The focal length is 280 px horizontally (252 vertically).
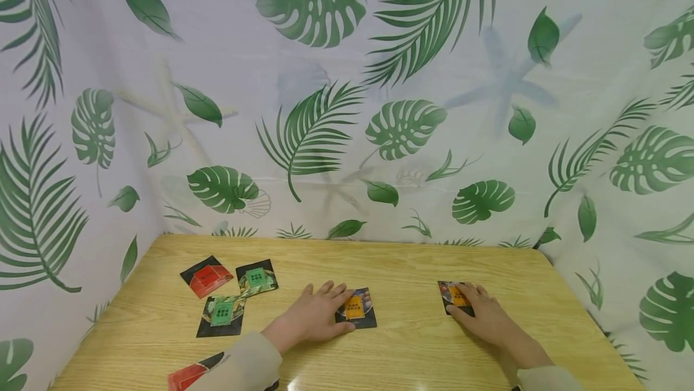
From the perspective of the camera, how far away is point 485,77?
1.528ft

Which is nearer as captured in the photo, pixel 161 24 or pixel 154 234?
pixel 161 24

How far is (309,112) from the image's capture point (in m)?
0.50

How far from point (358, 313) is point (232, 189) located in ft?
1.28

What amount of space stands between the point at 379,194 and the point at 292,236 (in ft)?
0.87

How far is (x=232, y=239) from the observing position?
28.30 inches

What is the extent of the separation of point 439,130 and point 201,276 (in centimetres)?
59.9

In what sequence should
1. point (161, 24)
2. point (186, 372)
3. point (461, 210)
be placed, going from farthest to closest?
point (461, 210), point (186, 372), point (161, 24)

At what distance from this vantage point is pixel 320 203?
0.65 m

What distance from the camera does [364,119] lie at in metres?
0.50

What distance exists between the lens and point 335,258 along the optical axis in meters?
0.68

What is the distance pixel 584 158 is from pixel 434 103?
33.8 cm

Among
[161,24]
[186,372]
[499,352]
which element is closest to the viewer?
[161,24]

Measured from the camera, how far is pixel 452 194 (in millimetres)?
620

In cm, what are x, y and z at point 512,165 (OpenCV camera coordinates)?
(36.0, -6.8, 57.7)

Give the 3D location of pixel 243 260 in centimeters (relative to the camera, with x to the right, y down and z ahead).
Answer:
(-22.2, 17.0, 66.0)

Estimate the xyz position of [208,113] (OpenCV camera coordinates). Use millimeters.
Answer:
(-228, -160, 496)

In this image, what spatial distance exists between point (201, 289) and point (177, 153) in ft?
1.03

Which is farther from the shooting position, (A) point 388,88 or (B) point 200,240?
(B) point 200,240

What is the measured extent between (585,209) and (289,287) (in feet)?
2.20

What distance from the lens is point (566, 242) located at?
2.173ft

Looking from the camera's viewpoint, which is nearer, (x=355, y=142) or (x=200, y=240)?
(x=355, y=142)

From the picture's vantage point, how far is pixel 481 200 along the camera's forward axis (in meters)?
0.63
